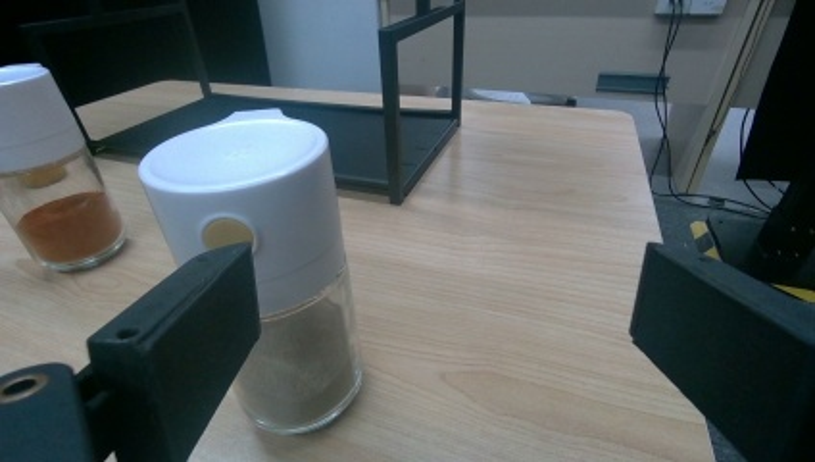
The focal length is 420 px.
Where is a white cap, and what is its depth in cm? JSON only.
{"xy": [41, 135], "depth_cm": 27.7}
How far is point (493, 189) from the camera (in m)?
0.418
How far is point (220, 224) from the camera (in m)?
0.133
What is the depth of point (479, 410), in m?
0.219
